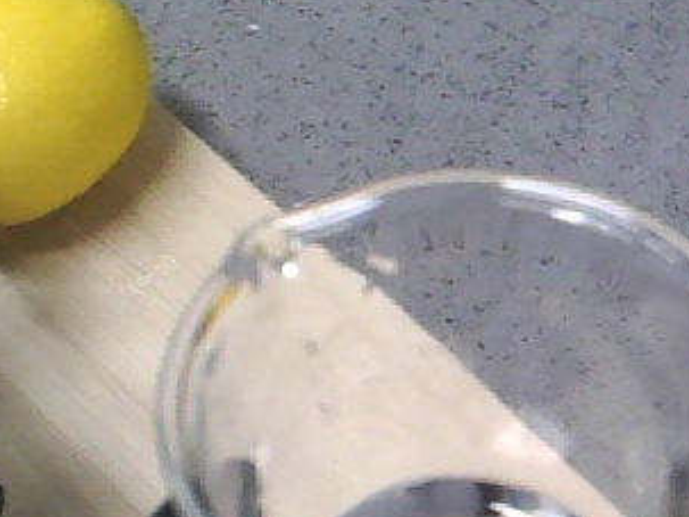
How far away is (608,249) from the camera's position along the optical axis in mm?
96

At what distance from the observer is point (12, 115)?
12.23 inches

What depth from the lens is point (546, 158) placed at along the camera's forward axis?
40.5 centimetres

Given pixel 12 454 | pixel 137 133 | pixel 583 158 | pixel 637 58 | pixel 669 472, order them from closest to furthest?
pixel 669 472
pixel 12 454
pixel 137 133
pixel 583 158
pixel 637 58

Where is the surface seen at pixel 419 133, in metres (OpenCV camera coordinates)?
(0.027, -0.046, 0.408)

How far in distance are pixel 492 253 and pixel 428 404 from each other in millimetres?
22

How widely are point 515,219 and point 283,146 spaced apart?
306 millimetres

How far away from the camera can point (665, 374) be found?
98 millimetres

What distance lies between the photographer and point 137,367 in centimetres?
33.6

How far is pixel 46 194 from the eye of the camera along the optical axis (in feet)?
1.075

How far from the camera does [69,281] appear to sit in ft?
1.146

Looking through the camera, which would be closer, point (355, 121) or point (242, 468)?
point (242, 468)

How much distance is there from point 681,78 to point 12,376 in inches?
10.51

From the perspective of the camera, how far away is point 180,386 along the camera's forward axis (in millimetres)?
97

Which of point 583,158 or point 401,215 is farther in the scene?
point 583,158

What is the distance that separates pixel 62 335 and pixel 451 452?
238mm

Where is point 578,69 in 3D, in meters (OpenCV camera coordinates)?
(0.091, -0.074, 0.428)

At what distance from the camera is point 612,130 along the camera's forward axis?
1.356ft

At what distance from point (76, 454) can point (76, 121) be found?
9.2 centimetres

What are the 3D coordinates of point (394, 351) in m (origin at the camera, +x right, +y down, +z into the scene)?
(0.005, 0.009, 0.112)

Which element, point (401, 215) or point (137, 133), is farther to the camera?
point (137, 133)

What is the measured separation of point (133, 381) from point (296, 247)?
0.794 feet

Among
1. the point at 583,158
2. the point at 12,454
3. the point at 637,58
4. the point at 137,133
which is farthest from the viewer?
the point at 637,58
